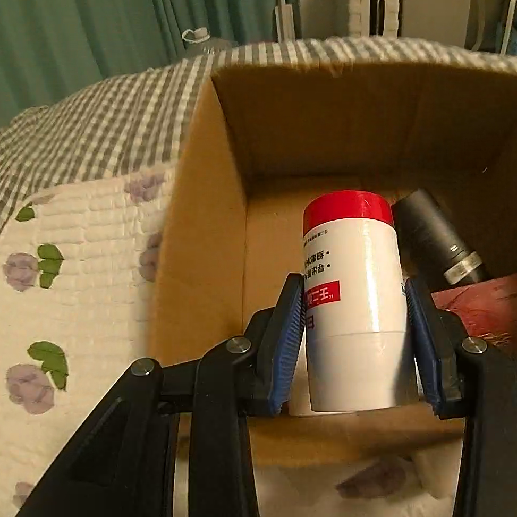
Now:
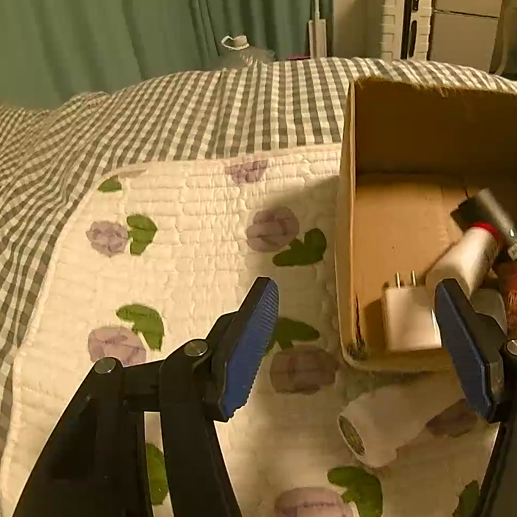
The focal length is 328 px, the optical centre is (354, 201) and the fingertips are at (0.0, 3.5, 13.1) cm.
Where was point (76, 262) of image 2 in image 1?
out of view
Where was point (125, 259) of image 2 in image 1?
[35, 292]
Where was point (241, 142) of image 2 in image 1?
[145, 153]
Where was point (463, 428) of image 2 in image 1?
[388, 488]
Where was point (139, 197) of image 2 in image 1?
[49, 224]
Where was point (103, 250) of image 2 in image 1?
[16, 284]
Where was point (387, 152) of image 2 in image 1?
[280, 151]
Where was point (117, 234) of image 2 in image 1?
[29, 266]
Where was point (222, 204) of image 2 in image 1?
[120, 227]
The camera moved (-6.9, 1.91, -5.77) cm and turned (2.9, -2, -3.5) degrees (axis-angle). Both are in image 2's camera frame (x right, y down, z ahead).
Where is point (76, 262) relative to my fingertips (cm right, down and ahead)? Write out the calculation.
Match in image 1: out of view, so can't triangulate
Depth ≈ 19.6 cm
Right of the camera ≈ -23.3 cm
Down from the camera ≈ 5.1 cm
Offset = (right, down, depth) - fingertips = (-23.3, 5.1, 19.6) - (0.0, 3.5, 13.1) = (-23.3, 1.6, 6.5) cm
If I closed now, would that point be between the fingertips? no
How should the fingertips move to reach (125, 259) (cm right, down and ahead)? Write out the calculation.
Match in image 1: (35, 292)
Lens distortion: too large to triangulate
Depth ≈ 22.9 cm
Right of the camera ≈ -19.7 cm
Down from the camera ≈ 5.0 cm
Offset = (right, down, depth) - fingertips = (-19.7, 5.0, 22.9) - (0.0, 3.5, 13.1) = (-19.7, 1.5, 9.8) cm
If I closed now, would that point be between the fingertips? no
